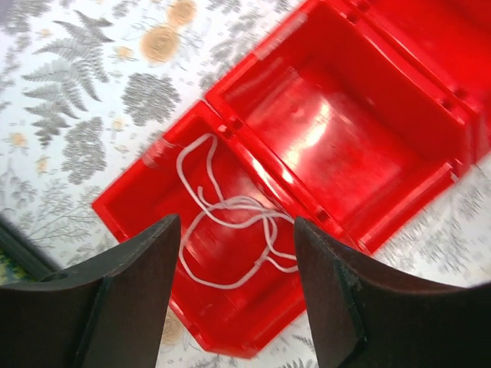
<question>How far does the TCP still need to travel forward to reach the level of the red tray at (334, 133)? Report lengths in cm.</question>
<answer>13.7 cm in the pointing direction.</answer>
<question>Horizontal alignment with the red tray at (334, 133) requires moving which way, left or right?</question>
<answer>The red tray at (334, 133)? right.</answer>
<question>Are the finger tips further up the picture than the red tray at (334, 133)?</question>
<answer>No.</answer>
